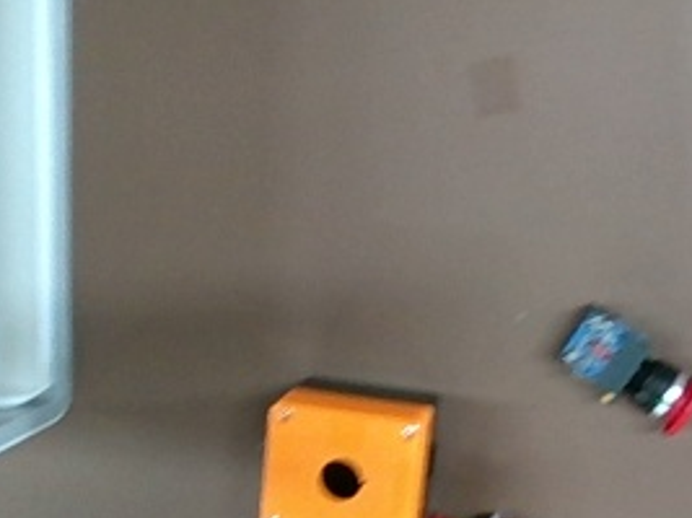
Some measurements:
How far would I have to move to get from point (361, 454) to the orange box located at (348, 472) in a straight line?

18 mm

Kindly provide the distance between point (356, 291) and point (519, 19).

171 mm

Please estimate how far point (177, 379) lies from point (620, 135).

282 mm

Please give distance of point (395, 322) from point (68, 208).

192 mm

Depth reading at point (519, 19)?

527 mm

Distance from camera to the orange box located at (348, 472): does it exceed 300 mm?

yes

